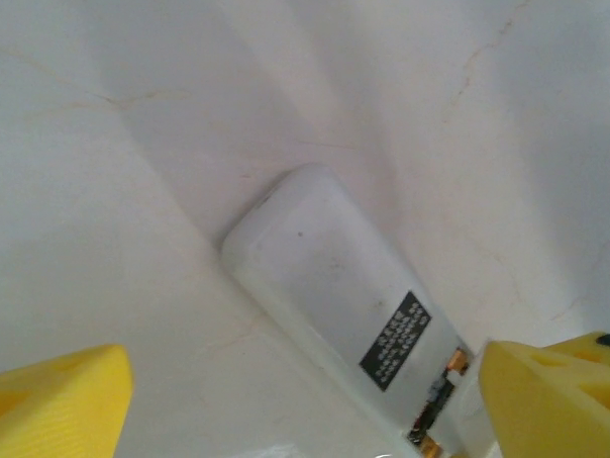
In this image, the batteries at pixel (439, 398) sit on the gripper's right.
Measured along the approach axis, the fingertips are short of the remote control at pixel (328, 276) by 4.8 centimeters.
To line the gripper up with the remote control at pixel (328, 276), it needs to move 0.9 centimeters to the right.
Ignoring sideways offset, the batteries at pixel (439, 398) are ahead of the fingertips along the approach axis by 4.4 centimeters.
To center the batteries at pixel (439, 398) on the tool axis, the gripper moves 5.6 centimeters to the right and 6.6 centimeters down.
